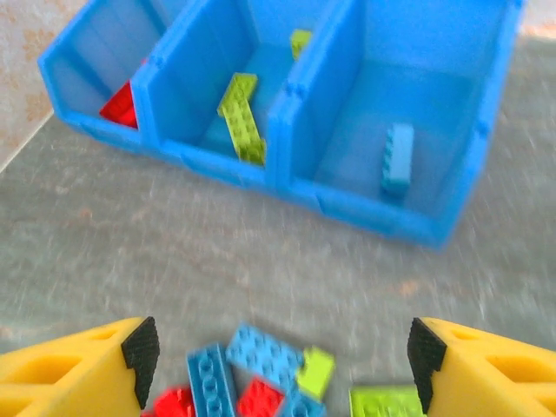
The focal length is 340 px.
1. Would a rightward sideways sweep of the gripper, in the camera's view, be the direction that could clip the small blue brick seen at (x=211, y=381)?
no
2. If the small green brick seen at (x=369, y=401) rolls and bumps the small blue brick seen at (x=211, y=381), does the small blue brick seen at (x=211, y=381) get pushed right or left as the camera sees it?
left
